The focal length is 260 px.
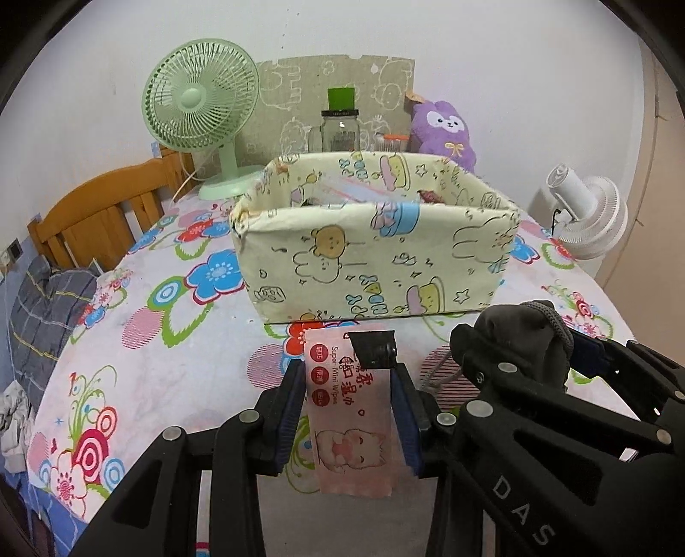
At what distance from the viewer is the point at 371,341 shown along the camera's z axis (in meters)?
0.118

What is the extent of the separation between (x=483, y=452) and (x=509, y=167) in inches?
32.09

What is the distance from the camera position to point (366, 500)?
113mm

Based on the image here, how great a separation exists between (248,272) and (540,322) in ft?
0.545

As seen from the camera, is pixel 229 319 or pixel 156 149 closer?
pixel 229 319

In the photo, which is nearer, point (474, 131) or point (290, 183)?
point (290, 183)

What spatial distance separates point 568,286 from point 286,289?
1.035 ft

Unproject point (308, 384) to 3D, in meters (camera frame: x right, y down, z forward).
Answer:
(-0.017, 0.039, 0.117)

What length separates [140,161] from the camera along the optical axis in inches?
18.91

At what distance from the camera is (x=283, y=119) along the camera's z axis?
0.497m

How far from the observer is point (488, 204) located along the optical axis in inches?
6.93

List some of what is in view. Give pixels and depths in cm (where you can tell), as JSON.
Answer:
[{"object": "green fan", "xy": [201, 107], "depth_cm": 28.4}, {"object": "pouch", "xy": [514, 330], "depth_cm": 9.0}, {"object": "wooden headboard", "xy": [99, 214]}, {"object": "glass jar", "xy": [338, 129]}, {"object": "cream cartoon-print fabric box", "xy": [377, 257], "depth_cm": 16.2}]

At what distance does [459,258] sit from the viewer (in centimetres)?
16.7

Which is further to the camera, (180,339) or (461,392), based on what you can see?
(180,339)

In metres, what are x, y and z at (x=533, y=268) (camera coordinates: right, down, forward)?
(0.228, -0.038, 0.259)

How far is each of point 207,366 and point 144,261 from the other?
9.46 inches

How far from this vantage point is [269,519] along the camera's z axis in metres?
0.103

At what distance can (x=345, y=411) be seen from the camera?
0.364 ft
